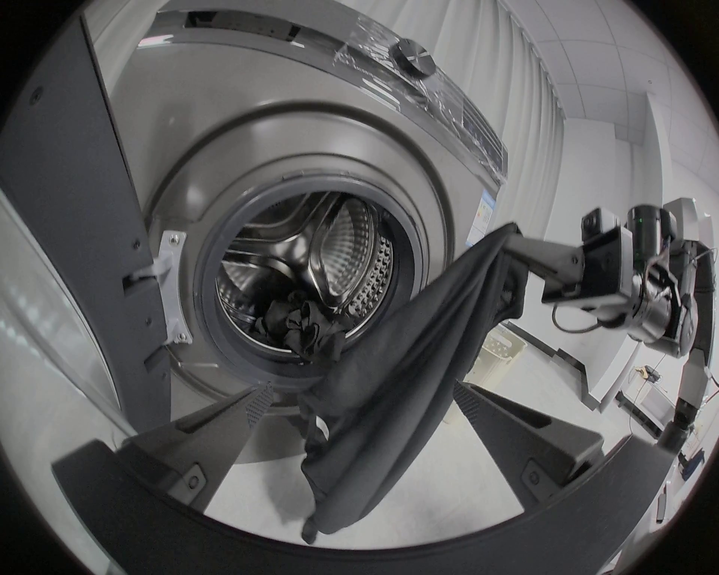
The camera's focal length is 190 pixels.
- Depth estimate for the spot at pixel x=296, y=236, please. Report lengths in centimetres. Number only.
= 46.9
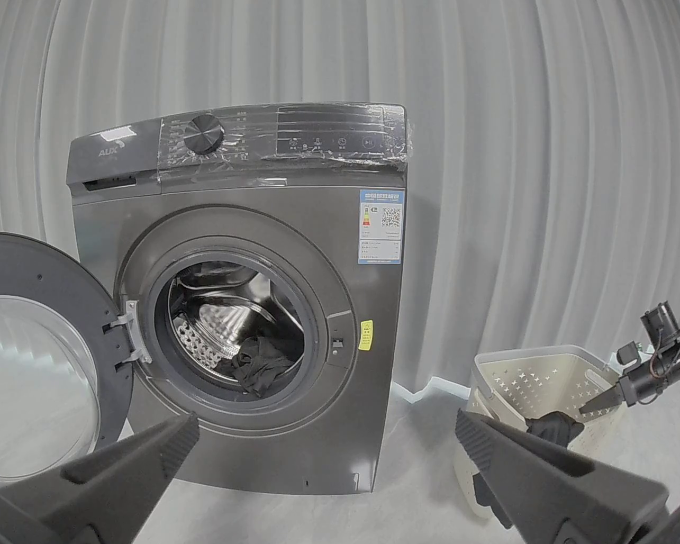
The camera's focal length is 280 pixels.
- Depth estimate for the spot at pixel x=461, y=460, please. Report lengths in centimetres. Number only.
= 60.4
